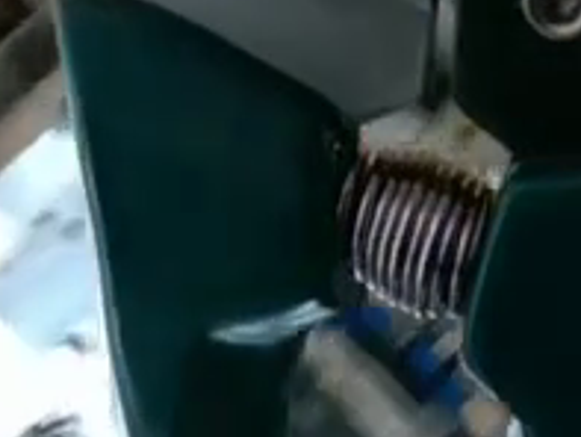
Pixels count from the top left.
**Question:** Camera distance of the spot at (349, 435), in centimetres?
**Answer:** Seen from the camera, the spot at (349, 435) lies at a depth of 323.3 cm.

**Question:** Let me know the depth of the spot at (175, 270). Use centimetres.
**Answer:** The camera is separated from the spot at (175, 270) by 7.8 cm.

**Question:** Tell me the distance between the camera and the spot at (514, 84). Use centimetres.
**Answer:** The spot at (514, 84) has a depth from the camera of 6.4 cm.

